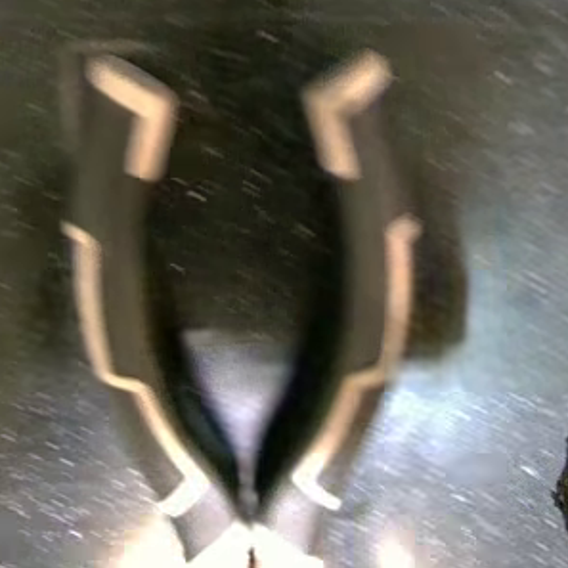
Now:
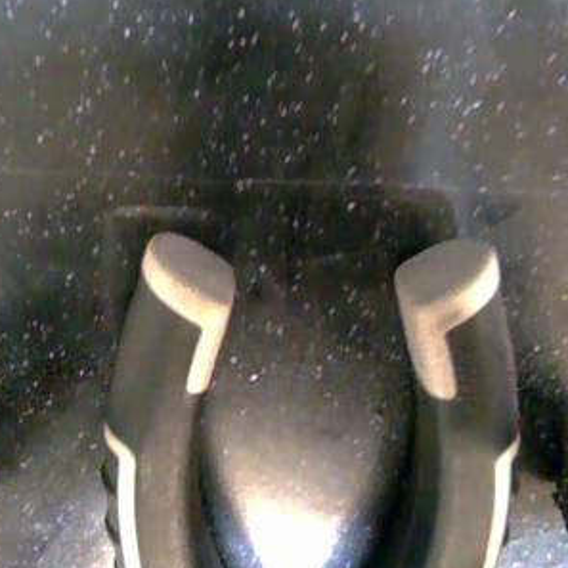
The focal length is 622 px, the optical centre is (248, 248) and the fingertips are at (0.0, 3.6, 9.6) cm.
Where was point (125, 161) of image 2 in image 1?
[78, 2]
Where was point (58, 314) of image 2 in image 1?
[27, 143]
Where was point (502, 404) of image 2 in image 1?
[394, 185]
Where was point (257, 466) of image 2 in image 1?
[203, 277]
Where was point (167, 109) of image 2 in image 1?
out of view
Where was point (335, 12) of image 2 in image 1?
out of view
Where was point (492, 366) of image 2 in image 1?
[385, 152]
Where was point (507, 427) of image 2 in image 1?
[398, 202]
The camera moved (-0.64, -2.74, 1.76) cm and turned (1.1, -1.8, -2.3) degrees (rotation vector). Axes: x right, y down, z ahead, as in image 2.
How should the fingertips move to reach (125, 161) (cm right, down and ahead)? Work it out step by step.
Same point in image 1: (78, 2)
Lens distortion: small
With the camera's turn undone = (78, 2) rotated by (-1.1, 1.8, 2.3) degrees = (110, 11)
Shift in y = 11 − 161 = -150 px
Pixels from centre = 11 − 248 = -237 px
Depth = (focal length × move down − pixels from centre × move ahead) ÷ shift = (622 × (-2.74) − (-237) × 1.76) ÷ (-150) = (-1704.28 − (-417.12)) ÷ (-150) = -1287.16 ÷ (-150) = 8.6 cm
Right of the camera = (x − centre x) × depth ÷ focal length = (125 − 248) × 8.6 ÷ 622 = -1.7 cm
Down from the camera = (y − centre y) × depth ÷ focal length = (161 − 248) × 8.6 ÷ 622 = -1.2 cm
From the fingertips = (right, down, depth) − fingertips = (-1.7, -1.2, 8.6) − (0.0, 3.6, 9.6) = (-1.7, -4.8, -1.0) cm
Would the fingertips close on that exact spot? no
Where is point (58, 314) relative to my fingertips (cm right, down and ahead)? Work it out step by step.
Same point in image 1: (27, 143)
Lens distortion: small
With the camera's turn undone = (27, 143) rotated by (-1.1, 1.8, 2.3) degrees = (53, 148)
Shift in y = 148 − 314 = -166 px
Pixels from centre = 148 − 248 = -100 px
Depth = (focal length × move down − pixels from centre × move ahead) ÷ shift = (622 × (-2.74) − (-100) × 1.76) ÷ (-166) = (-1704.28 − (-176)) ÷ (-166) = -1528.28 ÷ (-166) = 9.2 cm
Right of the camera = (x − centre x) × depth ÷ focal length = (58 − 248) × 9.2 ÷ 622 = -2.8 cm
Down from the camera = (y − centre y) × depth ÷ focal length = (314 − 248) × 9.2 ÷ 622 = 1.0 cm
From the fingertips = (right, down, depth) − fingertips = (-2.8, 1.0, 9.2) − (0.0, 3.6, 9.6) = (-2.8, -2.6, -0.4) cm
Would the fingertips close on that exact spot? no
